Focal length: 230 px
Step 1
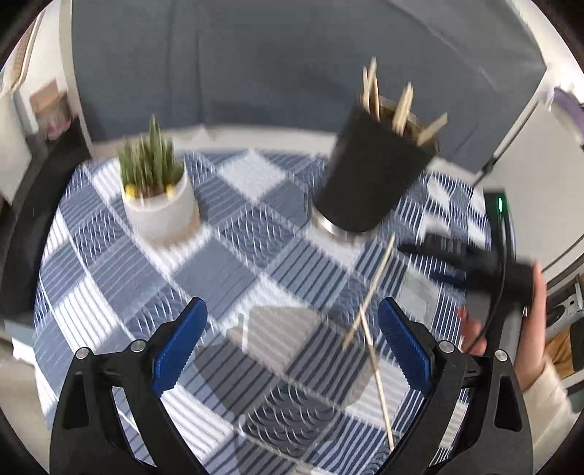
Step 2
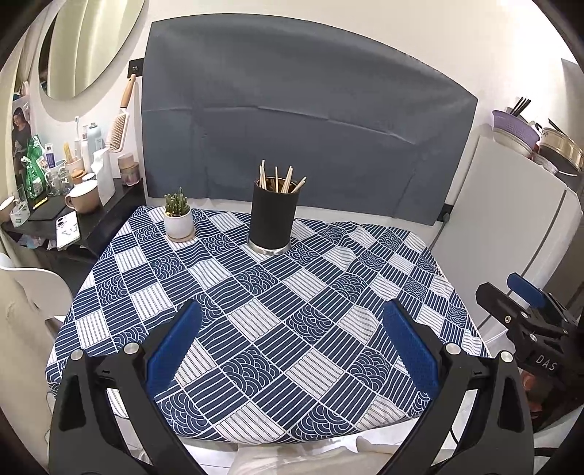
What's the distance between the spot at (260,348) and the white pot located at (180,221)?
34.5 cm.

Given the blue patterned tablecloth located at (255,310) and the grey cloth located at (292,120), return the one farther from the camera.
The grey cloth.

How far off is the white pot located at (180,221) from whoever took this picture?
49.3 cm.

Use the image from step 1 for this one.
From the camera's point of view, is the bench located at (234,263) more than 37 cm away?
No.

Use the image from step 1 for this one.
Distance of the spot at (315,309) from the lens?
23.5 cm.

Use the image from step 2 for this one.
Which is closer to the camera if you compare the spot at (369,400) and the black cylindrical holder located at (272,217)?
The spot at (369,400).

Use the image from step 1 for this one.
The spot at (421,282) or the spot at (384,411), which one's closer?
The spot at (384,411).

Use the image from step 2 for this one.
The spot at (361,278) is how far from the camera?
52.2 cm.

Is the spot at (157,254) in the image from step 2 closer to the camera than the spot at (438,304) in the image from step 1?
No.

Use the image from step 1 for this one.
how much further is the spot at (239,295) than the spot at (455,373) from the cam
17.3 cm.

